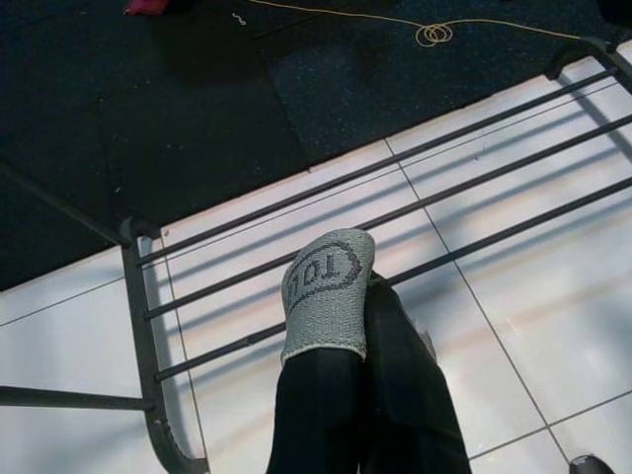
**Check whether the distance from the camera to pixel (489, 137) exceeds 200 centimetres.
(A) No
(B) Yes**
A

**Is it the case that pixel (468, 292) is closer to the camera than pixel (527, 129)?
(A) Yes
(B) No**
A

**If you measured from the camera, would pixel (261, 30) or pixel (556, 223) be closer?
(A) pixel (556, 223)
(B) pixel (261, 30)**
A

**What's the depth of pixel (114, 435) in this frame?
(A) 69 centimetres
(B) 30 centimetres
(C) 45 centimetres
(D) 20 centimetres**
A

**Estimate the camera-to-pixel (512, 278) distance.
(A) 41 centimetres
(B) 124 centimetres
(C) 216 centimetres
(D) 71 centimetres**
D

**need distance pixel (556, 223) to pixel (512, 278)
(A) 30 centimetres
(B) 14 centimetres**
B

